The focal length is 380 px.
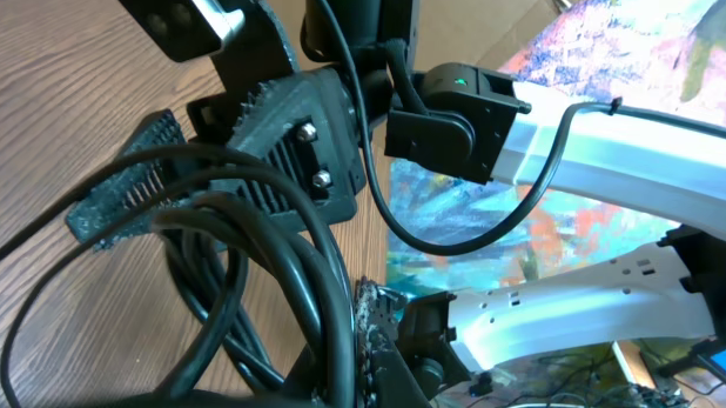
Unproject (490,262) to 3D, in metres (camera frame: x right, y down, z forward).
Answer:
(0.375, 0.174, 1.128)

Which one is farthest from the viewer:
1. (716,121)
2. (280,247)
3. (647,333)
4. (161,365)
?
(716,121)

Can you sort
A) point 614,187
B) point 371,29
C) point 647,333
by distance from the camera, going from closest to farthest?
point 371,29 → point 614,187 → point 647,333

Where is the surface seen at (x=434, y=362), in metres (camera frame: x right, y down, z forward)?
(0.068, 0.151, 0.363)

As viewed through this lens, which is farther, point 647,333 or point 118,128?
point 118,128

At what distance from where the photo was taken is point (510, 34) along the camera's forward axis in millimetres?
705

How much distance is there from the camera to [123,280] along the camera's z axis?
1.195 feet

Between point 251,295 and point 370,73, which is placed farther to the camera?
point 251,295

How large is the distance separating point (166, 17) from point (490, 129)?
0.607 ft

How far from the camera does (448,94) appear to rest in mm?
234

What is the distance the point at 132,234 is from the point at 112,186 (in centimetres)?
2.4

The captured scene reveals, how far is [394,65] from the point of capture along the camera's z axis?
0.775 feet

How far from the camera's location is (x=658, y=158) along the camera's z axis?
0.780 ft

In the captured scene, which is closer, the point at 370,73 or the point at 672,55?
the point at 370,73

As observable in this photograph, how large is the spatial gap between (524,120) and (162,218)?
210mm

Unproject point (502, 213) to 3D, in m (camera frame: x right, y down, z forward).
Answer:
(0.365, 0.025, 1.006)

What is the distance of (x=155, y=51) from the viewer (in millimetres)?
577

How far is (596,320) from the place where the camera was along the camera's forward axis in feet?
1.022

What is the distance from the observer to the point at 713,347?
1117mm

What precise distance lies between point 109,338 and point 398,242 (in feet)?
2.771

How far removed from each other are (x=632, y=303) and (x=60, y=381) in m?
0.449

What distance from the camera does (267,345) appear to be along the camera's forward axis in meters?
0.425

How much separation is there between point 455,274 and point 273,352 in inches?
33.23
